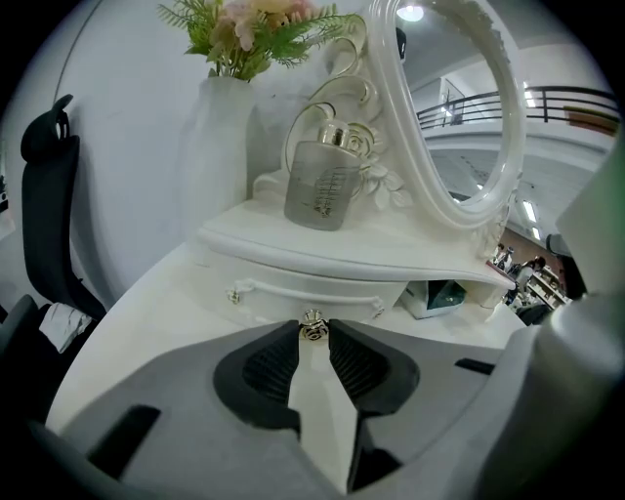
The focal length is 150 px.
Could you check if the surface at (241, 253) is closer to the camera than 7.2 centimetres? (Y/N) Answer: N
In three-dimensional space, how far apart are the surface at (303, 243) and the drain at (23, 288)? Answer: Can't see any drain
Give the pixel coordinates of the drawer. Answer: (321, 297)
